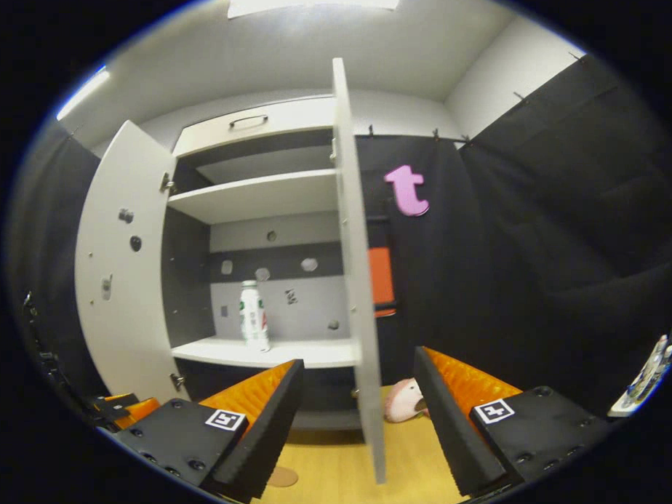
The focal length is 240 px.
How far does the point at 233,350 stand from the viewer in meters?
0.53

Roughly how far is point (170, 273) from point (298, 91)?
2.19m

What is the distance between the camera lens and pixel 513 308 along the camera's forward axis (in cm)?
72.7

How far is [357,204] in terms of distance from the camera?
0.21 meters

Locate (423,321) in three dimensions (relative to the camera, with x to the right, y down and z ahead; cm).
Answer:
(35.0, 31.5, 84.8)

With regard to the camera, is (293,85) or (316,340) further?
(293,85)

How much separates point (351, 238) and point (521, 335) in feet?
3.11

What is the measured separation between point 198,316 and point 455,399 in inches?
30.81

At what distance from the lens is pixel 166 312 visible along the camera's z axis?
0.49m

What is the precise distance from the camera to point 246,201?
60.2 centimetres

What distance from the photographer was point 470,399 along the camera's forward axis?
7.1 centimetres

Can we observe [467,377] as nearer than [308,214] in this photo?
Yes

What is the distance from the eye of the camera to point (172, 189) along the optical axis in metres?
0.54

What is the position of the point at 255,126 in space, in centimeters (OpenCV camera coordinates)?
(-22.7, -39.2, 52.8)

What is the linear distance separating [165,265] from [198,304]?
0.685 feet

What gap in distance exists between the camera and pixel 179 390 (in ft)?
1.34

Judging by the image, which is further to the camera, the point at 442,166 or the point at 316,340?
the point at 442,166
